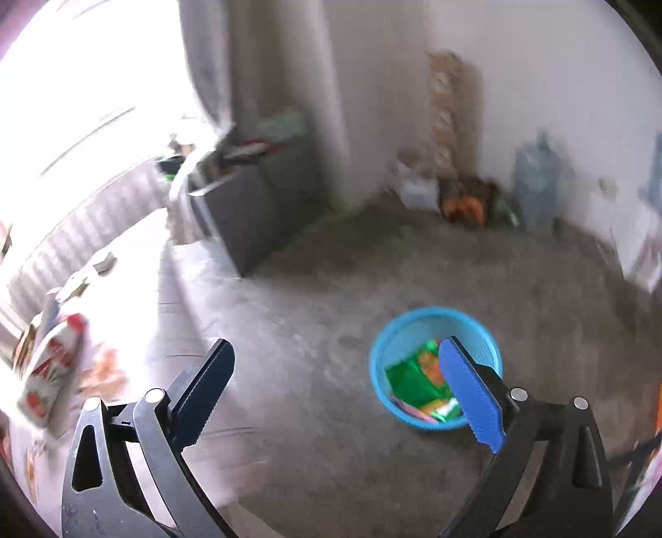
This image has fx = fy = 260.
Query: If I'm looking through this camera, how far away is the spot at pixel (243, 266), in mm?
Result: Approximately 1012 mm.
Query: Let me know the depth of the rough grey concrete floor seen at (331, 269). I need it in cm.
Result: Approximately 98.2 cm.
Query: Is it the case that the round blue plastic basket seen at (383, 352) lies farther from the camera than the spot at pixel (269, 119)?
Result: Nope.
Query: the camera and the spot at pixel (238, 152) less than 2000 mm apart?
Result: Yep.
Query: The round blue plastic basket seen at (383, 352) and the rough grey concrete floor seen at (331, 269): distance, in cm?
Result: Approximately 52.6 cm.
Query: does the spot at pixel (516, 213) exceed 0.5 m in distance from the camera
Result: Yep.
